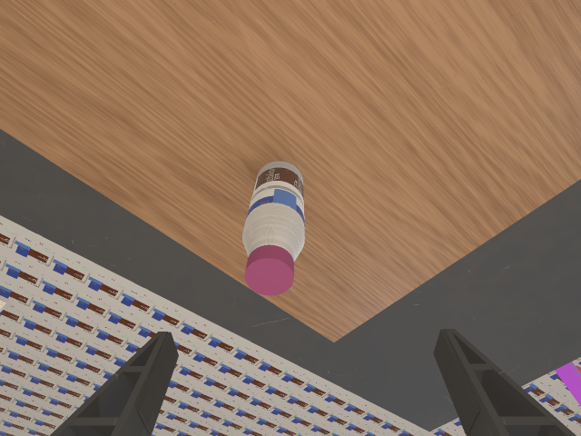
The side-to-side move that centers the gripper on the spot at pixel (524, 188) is 21.1cm to the right.
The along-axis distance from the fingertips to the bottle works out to 9.8cm.
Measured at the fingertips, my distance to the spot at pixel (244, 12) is 23.3cm.
